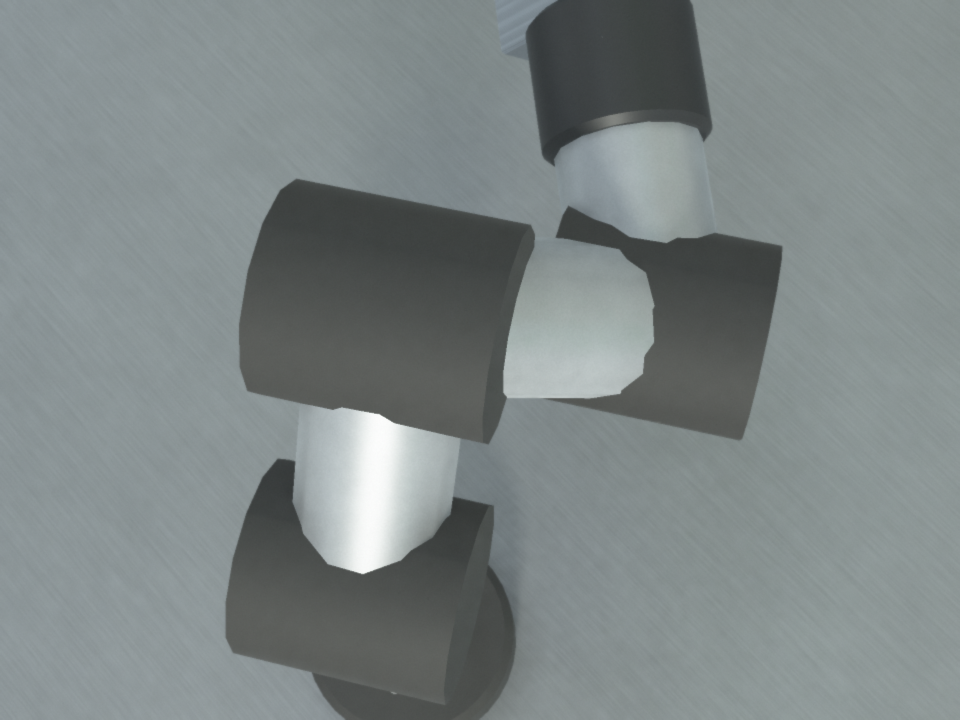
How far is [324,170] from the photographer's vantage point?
0.793 metres

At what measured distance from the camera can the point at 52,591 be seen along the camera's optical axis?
2.389 ft

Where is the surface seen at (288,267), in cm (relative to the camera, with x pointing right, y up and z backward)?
(-6.1, 2.9, -45.4)

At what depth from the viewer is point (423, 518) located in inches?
19.67

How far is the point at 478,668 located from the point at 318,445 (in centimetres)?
22.0

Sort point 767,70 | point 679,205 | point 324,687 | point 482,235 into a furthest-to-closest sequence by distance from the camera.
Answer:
point 767,70 > point 324,687 > point 679,205 > point 482,235

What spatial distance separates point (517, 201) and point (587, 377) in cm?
28.8

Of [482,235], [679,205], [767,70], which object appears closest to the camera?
[482,235]

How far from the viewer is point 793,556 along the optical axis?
0.709 meters

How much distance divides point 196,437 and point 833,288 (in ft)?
1.122

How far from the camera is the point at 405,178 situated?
31.05 inches

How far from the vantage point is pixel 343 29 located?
0.821 metres

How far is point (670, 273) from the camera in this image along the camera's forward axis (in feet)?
1.688

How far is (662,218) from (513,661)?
0.872 feet

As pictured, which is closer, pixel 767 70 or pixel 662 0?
pixel 662 0

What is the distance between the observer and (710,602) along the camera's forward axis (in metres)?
0.705

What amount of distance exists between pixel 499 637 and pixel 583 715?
0.062 meters

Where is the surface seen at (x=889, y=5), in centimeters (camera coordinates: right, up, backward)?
(22.9, 19.8, -80.3)

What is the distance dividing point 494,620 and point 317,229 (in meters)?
0.277

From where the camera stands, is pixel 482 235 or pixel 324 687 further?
pixel 324 687

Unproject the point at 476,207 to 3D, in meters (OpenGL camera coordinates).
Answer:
(-0.002, 0.083, -0.780)

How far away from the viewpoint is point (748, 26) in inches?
31.68

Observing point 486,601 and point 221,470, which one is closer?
point 486,601
